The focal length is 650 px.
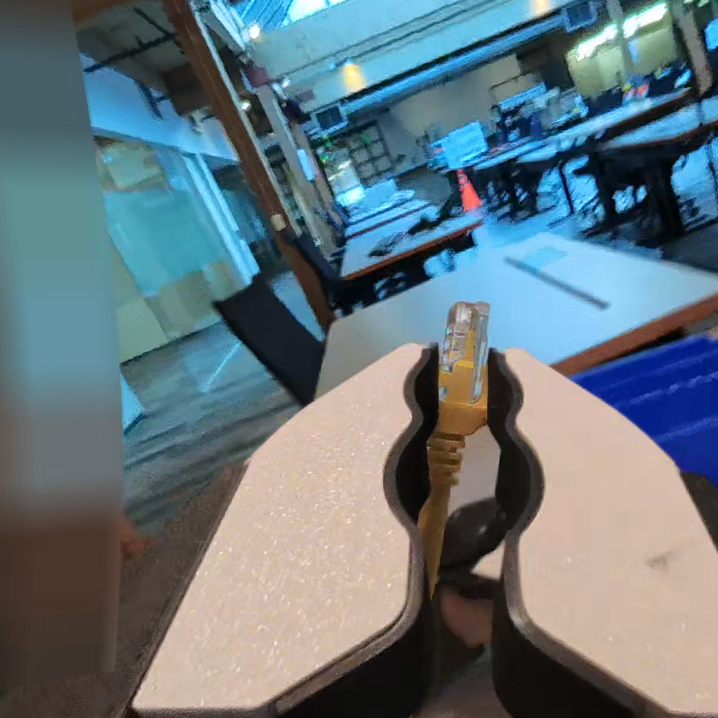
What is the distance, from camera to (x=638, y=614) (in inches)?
2.65

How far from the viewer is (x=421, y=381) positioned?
0.383 feet

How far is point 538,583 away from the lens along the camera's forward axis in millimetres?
73

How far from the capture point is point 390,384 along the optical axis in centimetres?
11.4

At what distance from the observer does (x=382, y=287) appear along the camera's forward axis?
3619 millimetres

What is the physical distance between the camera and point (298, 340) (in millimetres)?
1824
